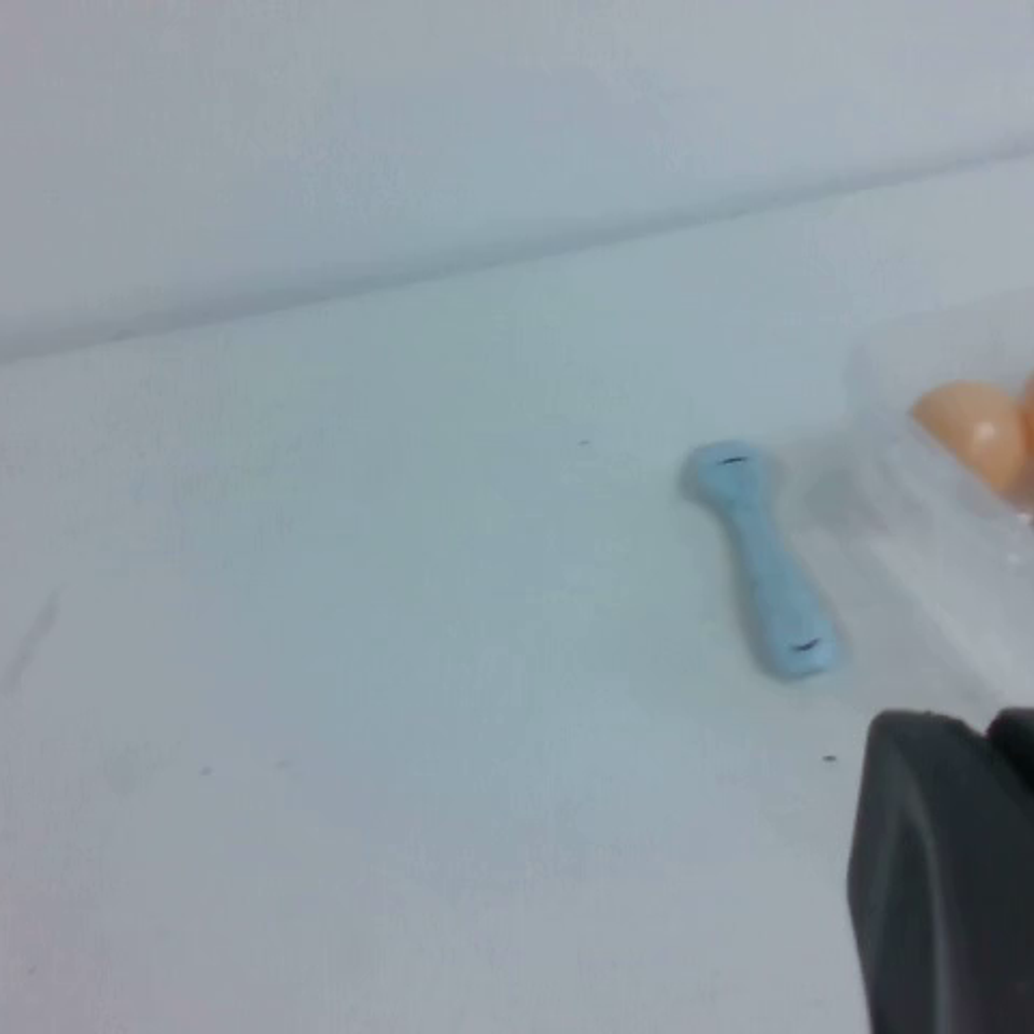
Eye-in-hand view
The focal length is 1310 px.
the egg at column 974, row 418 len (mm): 42
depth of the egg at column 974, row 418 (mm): 461
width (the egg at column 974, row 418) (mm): 28
